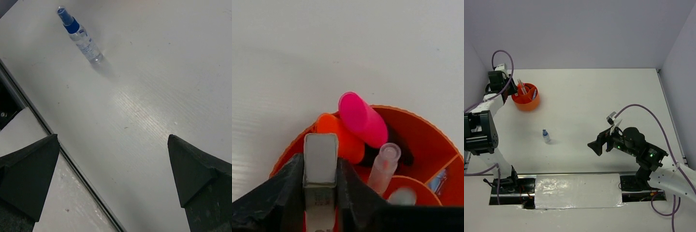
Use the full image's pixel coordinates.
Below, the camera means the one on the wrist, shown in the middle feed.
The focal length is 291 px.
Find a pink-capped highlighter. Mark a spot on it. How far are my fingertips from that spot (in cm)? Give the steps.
Where the fingertips would meet: pixel (320, 163), depth ~ 14.9 cm
Pink-capped highlighter: pixel (362, 119), depth ~ 16.1 cm
Ahead = object depth - fingertip depth = 16.1 - 14.9 = 1.2 cm
Right of the fingertips ~ 2.3 cm
Down from the fingertips ~ -2.3 cm
Distance = sqrt(ahead**2 + right**2 + down**2) = sqrt(1.2**2 + 2.3**2 + (-2.3)**2) = 3.5 cm
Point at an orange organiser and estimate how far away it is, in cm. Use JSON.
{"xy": [443, 146], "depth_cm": 20.2}
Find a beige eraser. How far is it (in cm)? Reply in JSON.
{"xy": [319, 186], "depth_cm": 12.6}
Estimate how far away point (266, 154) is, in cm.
26.0
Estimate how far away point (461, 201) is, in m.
0.209
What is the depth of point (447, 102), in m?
0.309
